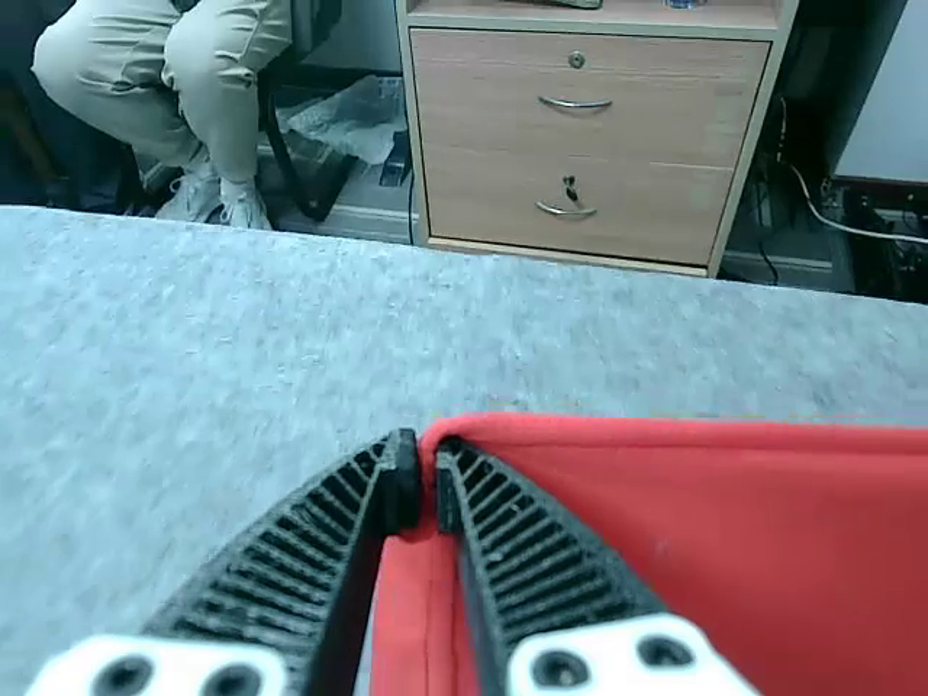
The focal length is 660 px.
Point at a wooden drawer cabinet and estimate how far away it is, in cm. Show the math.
Location: (587, 131)
Opposite edges: (411, 138), (756, 138)
Size in pixels = 756 - 411 = 345 px
Physical size ~ 50.0 cm
Distance from the camera = focal length * physical size / size in pixels = 660 * 50.0 / 345 = 95.7 cm
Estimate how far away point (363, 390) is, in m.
0.328
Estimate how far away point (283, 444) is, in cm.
31.2
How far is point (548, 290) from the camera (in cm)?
35.1
